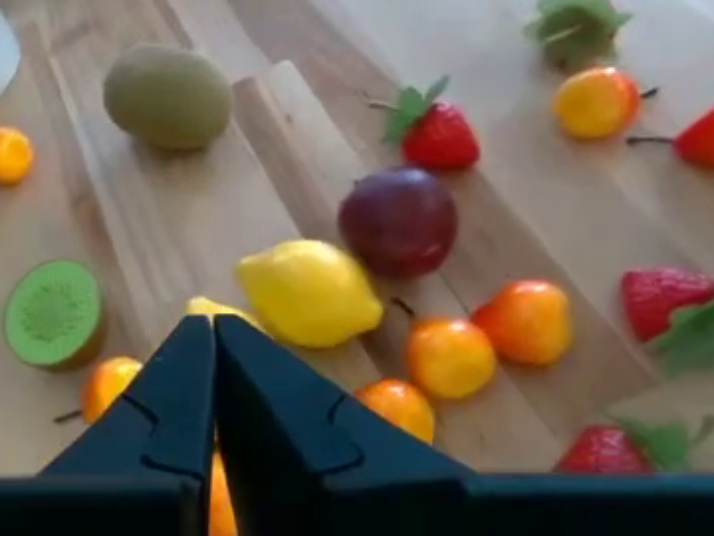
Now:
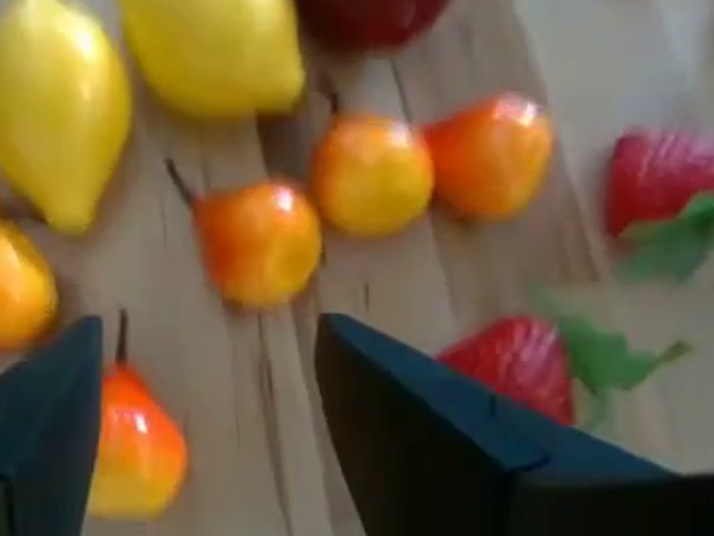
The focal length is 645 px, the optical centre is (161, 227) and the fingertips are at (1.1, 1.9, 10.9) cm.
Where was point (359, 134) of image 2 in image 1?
[430, 331]
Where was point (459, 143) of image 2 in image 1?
[500, 320]
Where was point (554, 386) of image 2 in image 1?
[634, 469]
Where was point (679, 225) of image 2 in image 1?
[681, 332]
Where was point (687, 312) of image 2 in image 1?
out of view
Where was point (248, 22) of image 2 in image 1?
[333, 282]
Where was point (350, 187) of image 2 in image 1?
[437, 370]
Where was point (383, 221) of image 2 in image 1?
[469, 387]
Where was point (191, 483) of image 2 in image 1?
out of view
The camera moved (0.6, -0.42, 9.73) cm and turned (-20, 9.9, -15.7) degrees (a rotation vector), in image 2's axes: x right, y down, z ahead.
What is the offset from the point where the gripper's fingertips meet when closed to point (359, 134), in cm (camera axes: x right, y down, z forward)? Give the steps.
Match in image 1: (430, 331)
Lens distortion: small
With the camera's turn undone = (430, 331) rotated by (20, -9.9, 15.7) degrees = (300, 157)
Parallax in x = 300 - 359 = -59 px
Pixels from centre = 300 - 161 = 139 px
Depth = (focal length × move right - pixels from centre × move ahead) / parallax = (645 × 0.6 - 139 × 9.73) / (-59) = (387 - 1352.47) / (-59) = -965.47 / (-59) = 16.4 cm
Right of the camera = (x - centre x) × depth / focal length = (359 - 161) × 16.4 / 645 = 5.0 cm
Down from the camera = (y - centre y) × depth / focal length = (134 - 227) × 16.4 / 645 = -2.4 cm
Offset = (right, down, depth) - fingertips = (5.0, -2.4, 16.4) - (1.1, 1.9, 10.9) = (3.9, -4.3, 5.5) cm
Between the fingers? no
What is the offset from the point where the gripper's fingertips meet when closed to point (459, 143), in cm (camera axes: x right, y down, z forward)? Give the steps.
Match in image 1: (500, 320)
Lens distortion: small
With the camera's turn undone = (500, 320) rotated by (20, -9.9, 15.7) degrees = (362, 164)
Parallax in x = 362 - 459 = -97 px
Pixels from centre = 362 - 161 = 201 px
Depth = (focal length × move right - pixels from centre × move ahead) / parallax = (645 × 0.6 - 201 × 9.73) / (-97) = (387 - 1955.73) / (-97) = -1568.73 / (-97) = 16.2 cm
Right of the camera = (x - centre x) × depth / focal length = (459 - 161) × 16.2 / 645 = 7.5 cm
Down from the camera = (y - centre y) × depth / focal length = (143 - 227) × 16.2 / 645 = -2.1 cm
Offset = (right, down, depth) - fingertips = (7.5, -2.1, 16.2) - (1.1, 1.9, 10.9) = (6.4, -4.0, 5.3) cm
Between the fingers? no
